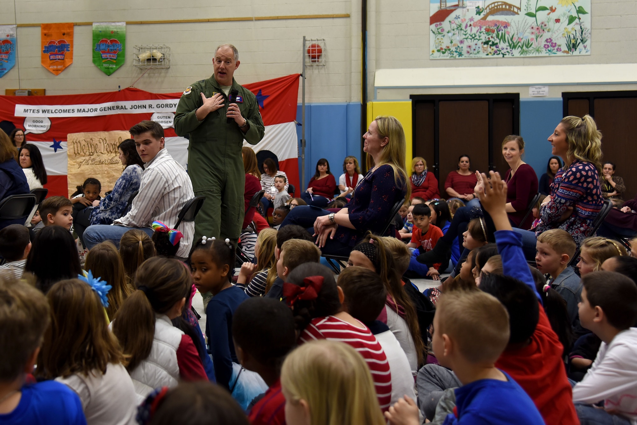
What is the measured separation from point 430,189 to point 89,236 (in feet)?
18.8

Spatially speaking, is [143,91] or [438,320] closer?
[438,320]

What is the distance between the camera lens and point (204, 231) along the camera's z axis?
3.47m

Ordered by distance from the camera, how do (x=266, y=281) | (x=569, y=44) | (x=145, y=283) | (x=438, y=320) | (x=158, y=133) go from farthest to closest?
(x=569, y=44) > (x=158, y=133) > (x=266, y=281) > (x=145, y=283) > (x=438, y=320)

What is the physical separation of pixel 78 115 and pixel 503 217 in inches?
339

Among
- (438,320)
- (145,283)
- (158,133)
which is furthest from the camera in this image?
(158,133)

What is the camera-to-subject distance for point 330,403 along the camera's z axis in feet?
3.42

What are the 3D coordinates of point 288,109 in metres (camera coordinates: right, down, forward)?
(-0.48, -1.64, 8.57)

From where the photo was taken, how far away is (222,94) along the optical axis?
355cm

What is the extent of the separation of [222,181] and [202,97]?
22.3 inches

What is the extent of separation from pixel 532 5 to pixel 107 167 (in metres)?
7.13

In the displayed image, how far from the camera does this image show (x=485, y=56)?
8.37m

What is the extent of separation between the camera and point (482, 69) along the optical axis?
27.5 feet

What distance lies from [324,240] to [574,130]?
1520mm

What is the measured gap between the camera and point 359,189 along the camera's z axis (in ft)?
9.95

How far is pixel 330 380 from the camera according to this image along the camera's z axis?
105 cm

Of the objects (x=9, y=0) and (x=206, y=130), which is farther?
(x=9, y=0)

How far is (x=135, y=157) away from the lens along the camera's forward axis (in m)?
3.70

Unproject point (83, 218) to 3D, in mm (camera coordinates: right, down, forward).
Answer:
(-1942, 47, 4465)

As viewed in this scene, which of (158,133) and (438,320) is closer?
(438,320)

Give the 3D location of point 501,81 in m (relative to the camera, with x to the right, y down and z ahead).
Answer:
(2.81, -2.01, 8.31)

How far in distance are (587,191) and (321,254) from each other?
4.92 ft

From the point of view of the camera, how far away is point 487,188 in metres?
1.68
